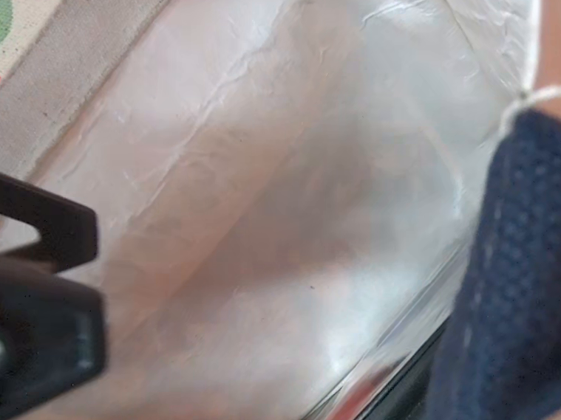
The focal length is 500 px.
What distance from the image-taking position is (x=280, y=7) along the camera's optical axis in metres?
0.184

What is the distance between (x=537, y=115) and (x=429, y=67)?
6.07 inches

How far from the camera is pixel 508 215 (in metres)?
0.060

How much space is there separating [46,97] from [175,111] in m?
0.038

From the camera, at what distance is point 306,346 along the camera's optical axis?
0.284 m

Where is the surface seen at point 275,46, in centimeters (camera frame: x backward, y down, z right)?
(-19.1, -5.3, 0.1)

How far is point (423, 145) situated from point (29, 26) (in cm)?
44.8

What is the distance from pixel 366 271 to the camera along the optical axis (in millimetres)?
274

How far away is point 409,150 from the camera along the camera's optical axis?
0.239 metres

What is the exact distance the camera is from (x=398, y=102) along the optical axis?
223 millimetres

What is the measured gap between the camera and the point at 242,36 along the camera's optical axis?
7.32 inches

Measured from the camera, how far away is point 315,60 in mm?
202

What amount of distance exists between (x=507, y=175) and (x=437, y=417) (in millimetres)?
32

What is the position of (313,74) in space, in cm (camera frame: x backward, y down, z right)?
(-20.5, -4.8, 1.5)

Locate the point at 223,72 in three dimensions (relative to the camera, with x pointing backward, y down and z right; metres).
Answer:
(-0.191, -0.043, -0.017)

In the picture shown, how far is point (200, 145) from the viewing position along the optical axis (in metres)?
0.202

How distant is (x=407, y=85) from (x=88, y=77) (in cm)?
11.9

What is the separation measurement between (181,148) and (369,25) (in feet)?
0.269
